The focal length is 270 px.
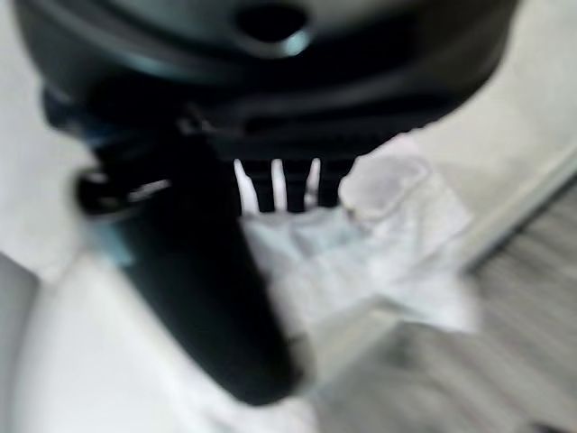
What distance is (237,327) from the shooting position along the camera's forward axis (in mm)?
70

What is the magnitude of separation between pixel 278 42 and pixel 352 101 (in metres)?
0.02

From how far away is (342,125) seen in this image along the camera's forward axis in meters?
0.06

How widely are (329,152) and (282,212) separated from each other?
0.13 m

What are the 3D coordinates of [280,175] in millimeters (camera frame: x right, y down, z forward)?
(-3, -24, 127)

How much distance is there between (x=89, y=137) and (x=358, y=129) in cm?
5.6

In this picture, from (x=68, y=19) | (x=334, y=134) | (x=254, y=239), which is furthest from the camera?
(x=254, y=239)

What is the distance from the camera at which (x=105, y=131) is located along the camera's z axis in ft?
0.17

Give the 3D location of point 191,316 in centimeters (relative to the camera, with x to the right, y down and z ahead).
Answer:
(-2.3, 2.1, 6.5)

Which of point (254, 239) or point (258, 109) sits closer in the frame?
point (258, 109)

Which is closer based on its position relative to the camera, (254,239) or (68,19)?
(68,19)

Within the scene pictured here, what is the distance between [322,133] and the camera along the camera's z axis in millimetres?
62

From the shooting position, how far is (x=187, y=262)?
59mm

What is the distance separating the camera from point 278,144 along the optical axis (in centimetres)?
7.0

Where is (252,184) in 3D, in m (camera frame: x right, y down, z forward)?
(-0.016, -0.019, 0.123)

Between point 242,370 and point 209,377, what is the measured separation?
10mm

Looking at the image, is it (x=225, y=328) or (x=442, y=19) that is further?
(x=225, y=328)

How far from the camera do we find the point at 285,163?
0.342 ft

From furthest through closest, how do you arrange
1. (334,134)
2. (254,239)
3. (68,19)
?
(254,239) > (334,134) > (68,19)

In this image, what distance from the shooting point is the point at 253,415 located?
0.695 ft

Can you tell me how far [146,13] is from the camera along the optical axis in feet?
0.13

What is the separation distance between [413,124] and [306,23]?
32mm
